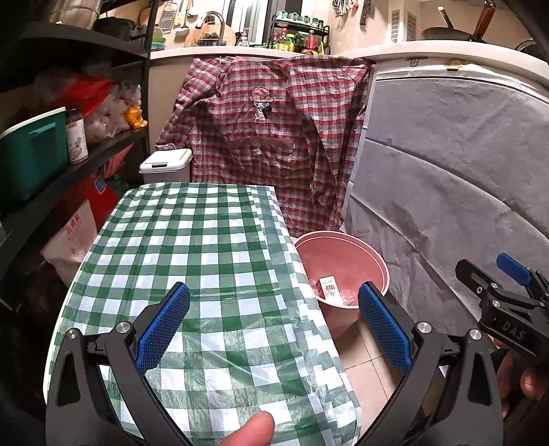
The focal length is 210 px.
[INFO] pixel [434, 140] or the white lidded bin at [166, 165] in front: Pixel [434, 140].
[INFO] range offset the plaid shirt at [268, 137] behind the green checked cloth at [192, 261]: 16.7 inches.
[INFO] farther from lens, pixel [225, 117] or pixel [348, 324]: Pixel [225, 117].
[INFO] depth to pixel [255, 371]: 8.8 inches.
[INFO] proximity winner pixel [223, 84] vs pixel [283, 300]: Pixel [283, 300].
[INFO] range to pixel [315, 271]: 23.9 inches.
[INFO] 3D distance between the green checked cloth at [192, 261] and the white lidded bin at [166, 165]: 19.9 inches.
